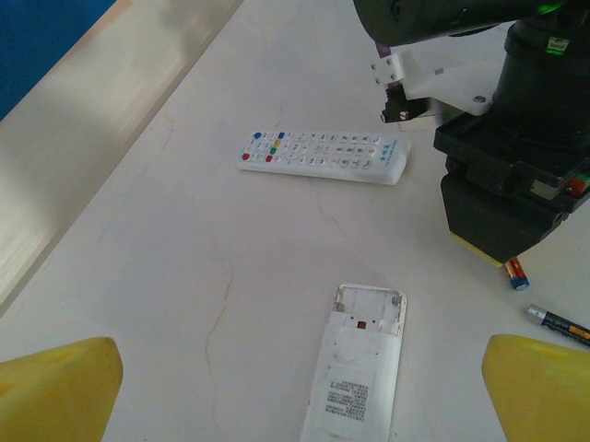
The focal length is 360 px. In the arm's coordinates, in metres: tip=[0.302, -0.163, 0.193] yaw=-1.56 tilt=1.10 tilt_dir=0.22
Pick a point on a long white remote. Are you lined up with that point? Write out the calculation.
Long white remote: pixel (341, 156)
Spot straight below the gripper: (407, 423)
Offset right in the image ≈ -0.019 m
Offset up in the image ≈ 0.216 m
Image right, in the arm's axes = (cos(yaw), sin(yaw)) = (cos(-1.56), sin(-1.56)) = (0.011, -1.000)
Image up, in the arm's axes = (-sin(yaw), cos(yaw)) = (1.000, 0.011)
Move = offset right × image right + offset up × image up = -0.019 × (0.011, -1.000) + 0.216 × (1.000, 0.011) = (0.216, 0.021) m
New position = tip + move = (0.302, -0.163) + (0.216, 0.021) = (0.518, -0.142) m
Length of the move = √(0.216² + 0.021²) = 0.217 m
Lined up (within 0.02 m)? 0.217 ≥ 0.02, so no
